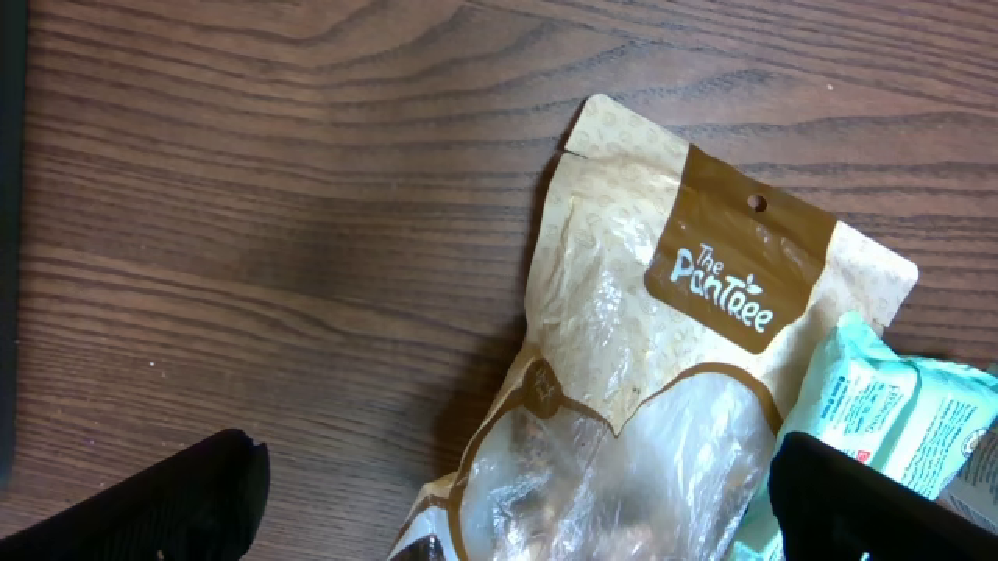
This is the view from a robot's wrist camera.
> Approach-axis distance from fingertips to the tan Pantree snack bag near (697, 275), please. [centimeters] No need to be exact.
Roughly 9 cm
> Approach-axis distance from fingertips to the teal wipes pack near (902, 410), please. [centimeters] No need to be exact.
Roughly 7 cm
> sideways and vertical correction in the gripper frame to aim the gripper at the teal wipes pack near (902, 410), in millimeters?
146 mm right and 50 mm down
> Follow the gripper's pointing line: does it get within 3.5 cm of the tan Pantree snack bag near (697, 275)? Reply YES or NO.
NO
